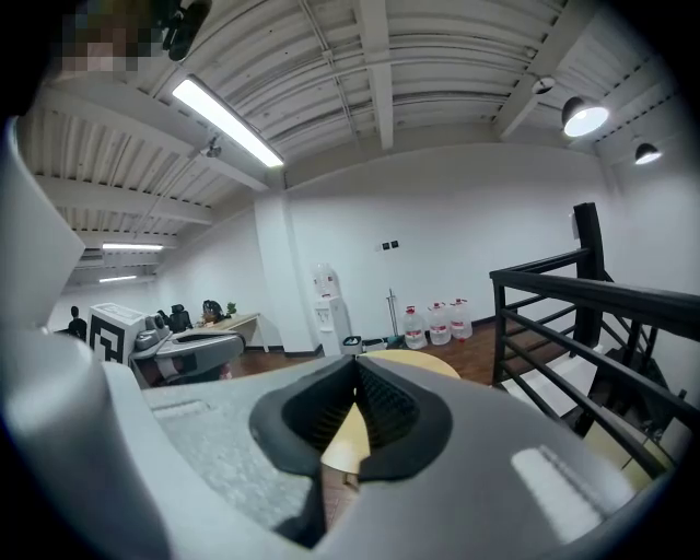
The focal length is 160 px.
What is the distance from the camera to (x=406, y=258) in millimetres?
2063

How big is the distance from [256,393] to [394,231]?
217.2 cm

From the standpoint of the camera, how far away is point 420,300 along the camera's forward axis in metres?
2.063

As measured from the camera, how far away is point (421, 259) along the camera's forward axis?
202.2 centimetres

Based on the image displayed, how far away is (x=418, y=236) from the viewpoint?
2007 millimetres

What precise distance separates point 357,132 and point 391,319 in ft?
8.403

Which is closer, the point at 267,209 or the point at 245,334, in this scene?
the point at 267,209

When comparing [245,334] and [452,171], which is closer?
[452,171]

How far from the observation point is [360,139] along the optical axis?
192.1 cm

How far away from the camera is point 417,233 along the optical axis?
200.5 centimetres

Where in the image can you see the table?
(409, 361)

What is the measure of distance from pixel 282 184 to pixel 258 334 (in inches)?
99.67

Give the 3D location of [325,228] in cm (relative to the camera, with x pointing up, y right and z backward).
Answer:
(66.5, -39.9, -220.3)

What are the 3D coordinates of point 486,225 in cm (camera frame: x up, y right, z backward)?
(66.7, 174.1, -179.4)

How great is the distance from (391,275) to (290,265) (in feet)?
4.450

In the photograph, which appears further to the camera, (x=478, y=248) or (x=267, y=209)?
(x=267, y=209)

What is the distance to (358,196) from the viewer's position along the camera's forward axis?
6.863 ft

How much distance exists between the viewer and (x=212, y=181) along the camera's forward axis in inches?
72.53
